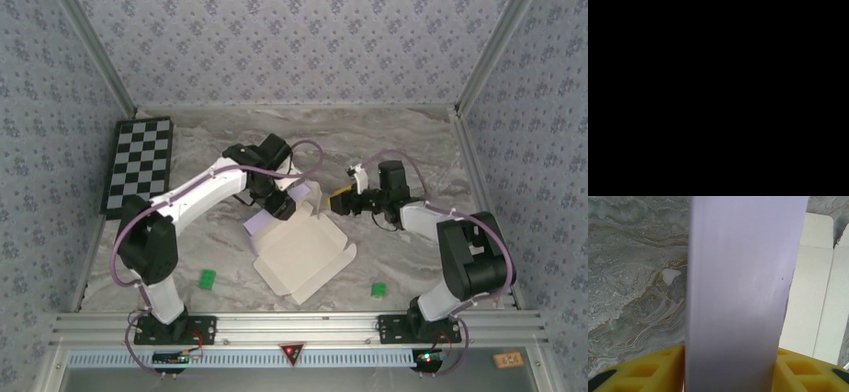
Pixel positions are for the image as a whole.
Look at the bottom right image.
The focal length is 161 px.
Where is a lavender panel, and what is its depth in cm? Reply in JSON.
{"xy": [739, 289], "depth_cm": 6.2}
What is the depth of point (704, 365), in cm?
6.7
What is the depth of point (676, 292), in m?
0.19
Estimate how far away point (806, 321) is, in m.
0.23
